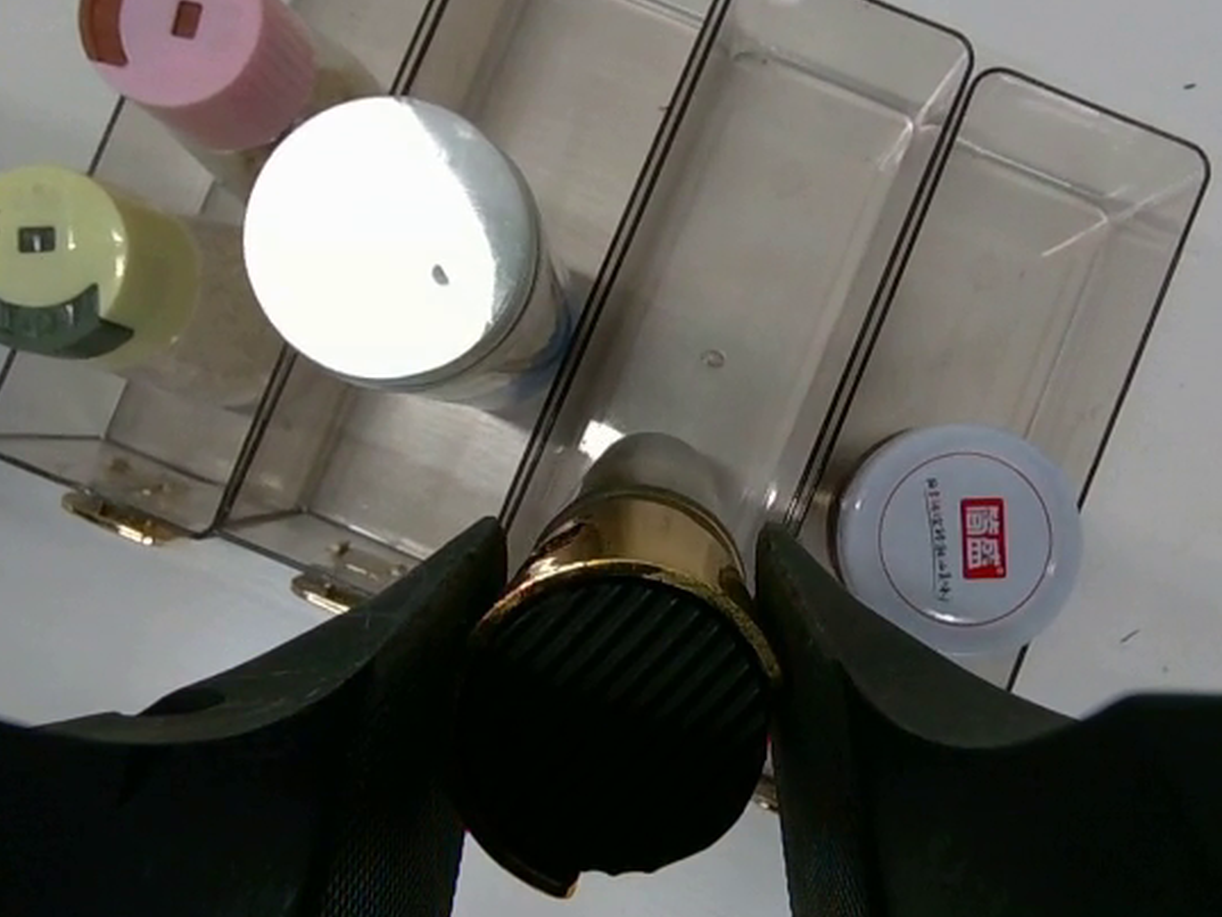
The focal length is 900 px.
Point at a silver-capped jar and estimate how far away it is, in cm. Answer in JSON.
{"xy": [390, 237], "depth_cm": 17.0}
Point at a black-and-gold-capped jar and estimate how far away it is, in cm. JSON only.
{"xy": [611, 740], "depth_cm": 10.5}
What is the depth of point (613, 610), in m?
0.10
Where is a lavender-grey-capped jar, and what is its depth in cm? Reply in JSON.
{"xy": [963, 535], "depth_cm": 22.1}
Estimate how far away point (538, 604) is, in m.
0.10
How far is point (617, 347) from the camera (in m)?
0.32
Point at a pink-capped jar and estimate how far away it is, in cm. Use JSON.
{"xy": [185, 28], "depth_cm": 21.7}
